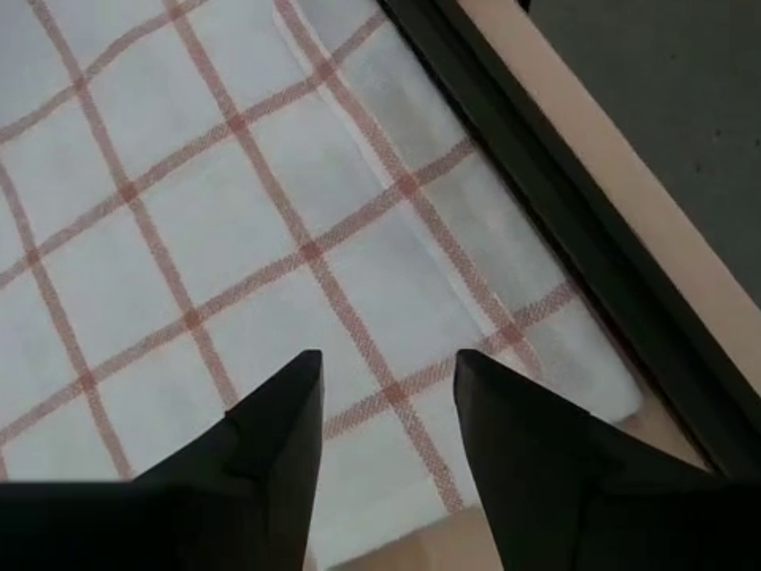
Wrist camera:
**Question:** Please report the up or down distance, in the wrist camera image, between the gripper's pointing line and the rail located at column 587, row 238. Give it in cm. Answer in a sentence.
**Answer:** That's 0.8 centimeters up, gripper frame.

**Question:** Measured only along the gripper's pointing direction, how far away from the fingertips is the rail located at column 587, row 238? Give it in cm. Tell me briefly.
**Answer:** 8.0 centimeters more.

**Question:** Lateral offset, tool tip to the rail located at column 587, row 238? Give it in cm. Tell me briefly.
**Answer:** Looks like 7.6 centimeters to the right.

